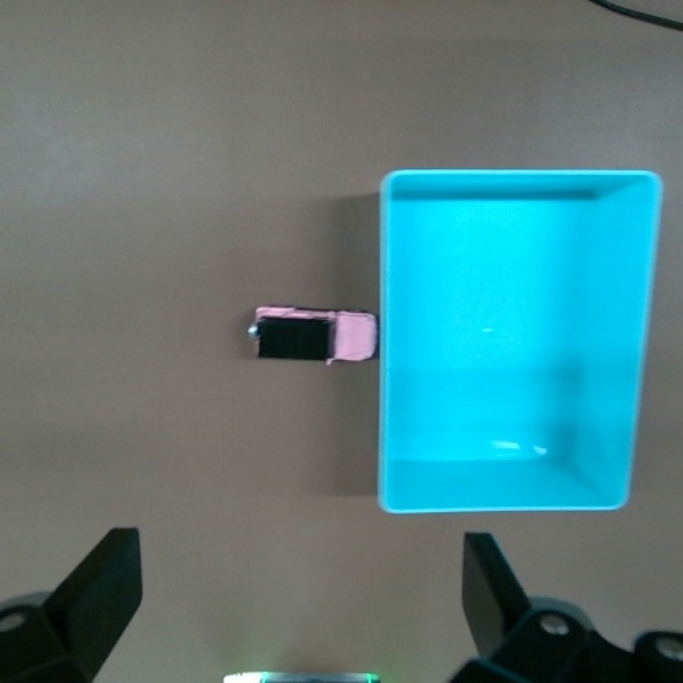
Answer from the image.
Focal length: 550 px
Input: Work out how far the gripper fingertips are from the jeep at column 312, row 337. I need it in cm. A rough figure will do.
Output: I estimate 41 cm.
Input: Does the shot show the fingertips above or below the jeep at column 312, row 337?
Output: The fingertips appear below the jeep at column 312, row 337 in the shot.
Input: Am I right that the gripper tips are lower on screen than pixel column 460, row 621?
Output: No.
